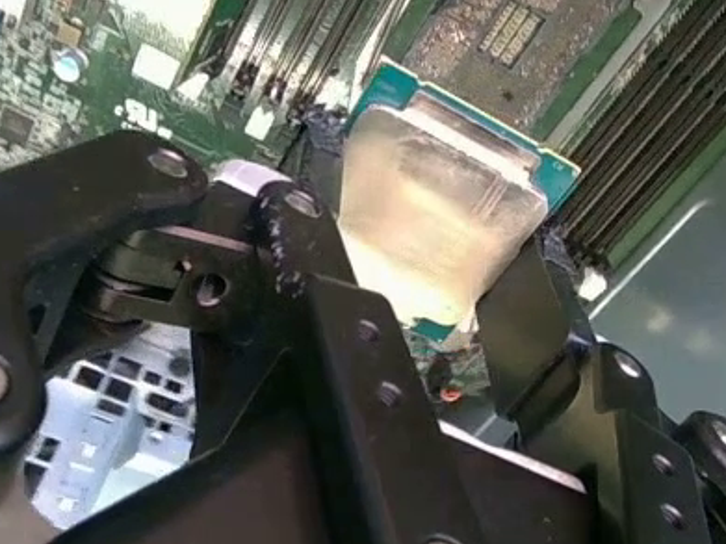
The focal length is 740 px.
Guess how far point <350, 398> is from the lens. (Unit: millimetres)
Somewhere near 75 mm.

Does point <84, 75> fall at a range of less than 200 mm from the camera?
no

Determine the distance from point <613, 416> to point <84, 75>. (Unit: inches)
roughly 8.4 in

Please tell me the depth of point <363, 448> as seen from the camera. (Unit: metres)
Looks like 0.070 m.

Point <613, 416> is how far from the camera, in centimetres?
It's about 10.0 cm away.

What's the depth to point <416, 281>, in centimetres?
Its depth is about 15.4 cm.

